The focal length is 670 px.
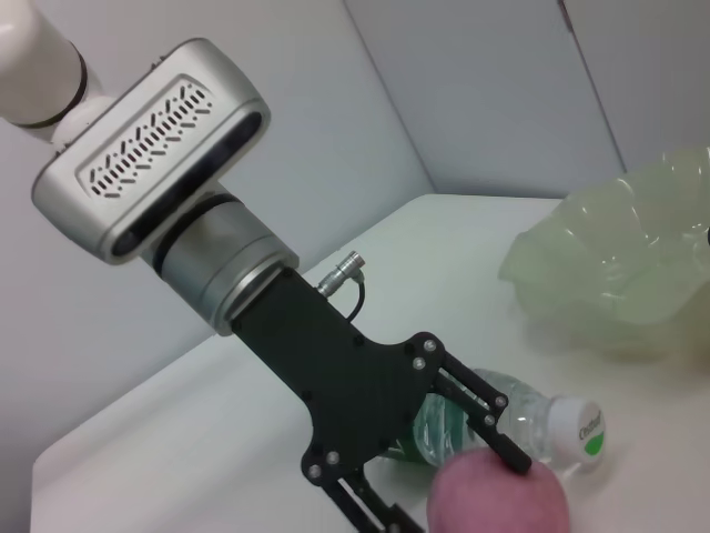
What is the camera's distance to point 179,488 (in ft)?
1.853

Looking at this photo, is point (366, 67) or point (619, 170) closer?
point (619, 170)

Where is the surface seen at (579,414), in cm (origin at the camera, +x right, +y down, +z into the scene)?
(10.8, 7.3, 33.8)

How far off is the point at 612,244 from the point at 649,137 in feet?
0.318

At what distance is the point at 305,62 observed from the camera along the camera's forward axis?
2.822 ft

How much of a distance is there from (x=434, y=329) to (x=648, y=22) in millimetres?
289

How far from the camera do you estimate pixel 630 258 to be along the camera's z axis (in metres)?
0.516

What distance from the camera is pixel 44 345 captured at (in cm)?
79.3

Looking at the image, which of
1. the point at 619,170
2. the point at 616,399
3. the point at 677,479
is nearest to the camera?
the point at 677,479

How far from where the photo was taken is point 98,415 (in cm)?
81.0

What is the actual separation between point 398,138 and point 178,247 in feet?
2.196

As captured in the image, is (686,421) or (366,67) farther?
(366,67)

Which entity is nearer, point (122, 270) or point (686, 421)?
point (686, 421)

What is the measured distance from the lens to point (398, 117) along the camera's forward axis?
0.929 m

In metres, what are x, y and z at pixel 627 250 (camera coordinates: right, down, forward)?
(0.205, -0.014, 0.523)

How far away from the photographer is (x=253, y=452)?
55.5 centimetres

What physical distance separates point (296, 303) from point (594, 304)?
18.4 cm

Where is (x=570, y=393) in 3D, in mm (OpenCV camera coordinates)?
(132, 79, 427)

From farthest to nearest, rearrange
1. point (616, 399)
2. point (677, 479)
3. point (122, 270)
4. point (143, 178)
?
point (122, 270) → point (616, 399) → point (677, 479) → point (143, 178)

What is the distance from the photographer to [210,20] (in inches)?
31.43

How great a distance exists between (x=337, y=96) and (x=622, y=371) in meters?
0.583

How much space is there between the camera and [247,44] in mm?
824

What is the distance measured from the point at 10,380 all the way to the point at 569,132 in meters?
0.668
